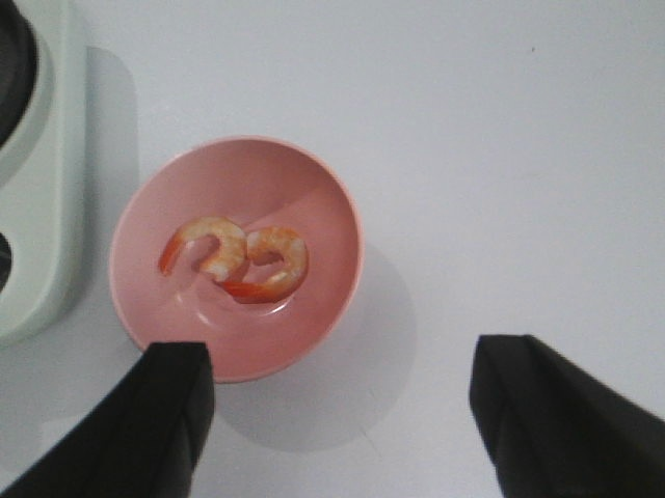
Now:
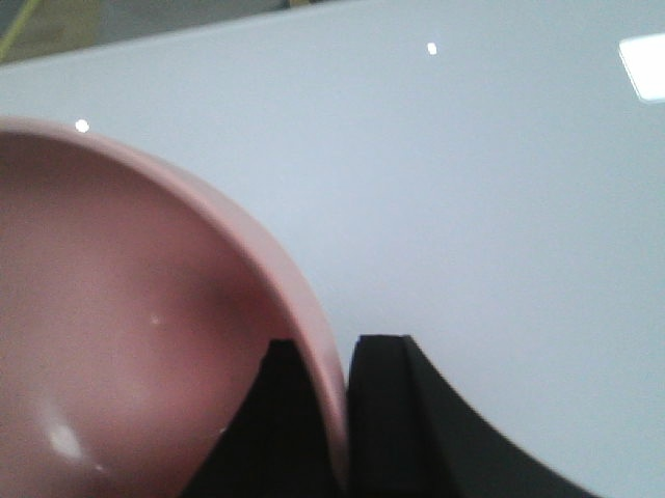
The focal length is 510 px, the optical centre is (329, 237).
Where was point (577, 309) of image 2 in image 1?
[340, 47]
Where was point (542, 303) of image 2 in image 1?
[314, 44]
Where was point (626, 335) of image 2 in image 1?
[374, 63]
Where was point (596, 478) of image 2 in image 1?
[340, 165]
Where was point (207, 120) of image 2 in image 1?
out of view
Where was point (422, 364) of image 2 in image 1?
on the gripper
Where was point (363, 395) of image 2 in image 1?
on the gripper
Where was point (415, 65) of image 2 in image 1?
out of view
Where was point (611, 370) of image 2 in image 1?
[360, 90]
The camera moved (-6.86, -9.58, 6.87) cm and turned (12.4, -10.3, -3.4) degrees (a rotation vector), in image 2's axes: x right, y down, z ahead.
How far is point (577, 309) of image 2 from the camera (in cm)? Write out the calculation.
Same point in image 1: (340, 47)
Lens distortion: small
Without the rotation = (340, 47) rotated by (-12.4, 10.3, 3.4) degrees = (438, 166)
Parallax in y = 166 - 309 = -143 px
Pixels from centre = 166 - 237 = -71 px
Depth = (focal length × move down - pixels from centre × move ahead) / parallax = (510 × (-9.58) - (-71) × 6.87) / (-143) = (-4885.8 - (-487.77)) / (-143) = -4398.03 / (-143) = 30.8 cm
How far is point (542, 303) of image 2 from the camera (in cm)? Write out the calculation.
Same point in image 1: (314, 44)
Lens distortion: small
Without the rotation = (314, 44) rotated by (-12.4, 10.3, 3.4) degrees = (413, 163)
Parallax in y = 163 - 303 = -140 px
Pixels from centre = 163 - 237 = -74 px
Depth = (focal length × move down - pixels from centre × move ahead) / parallax = (510 × (-9.58) - (-74) × 6.87) / (-140) = (-4885.8 - (-508.38)) / (-140) = -4377.42 / (-140) = 31.3 cm
